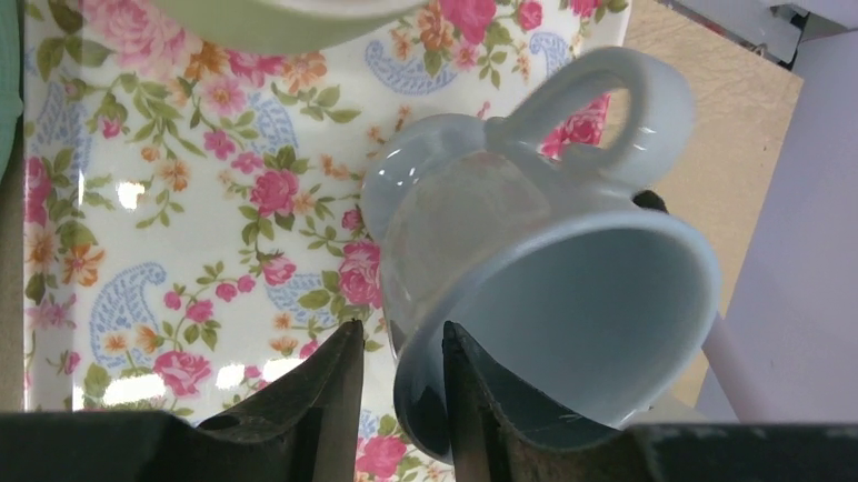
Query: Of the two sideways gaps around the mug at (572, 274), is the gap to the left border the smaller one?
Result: no
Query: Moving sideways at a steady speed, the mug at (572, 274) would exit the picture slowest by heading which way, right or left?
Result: left
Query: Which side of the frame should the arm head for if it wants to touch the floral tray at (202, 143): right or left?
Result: left
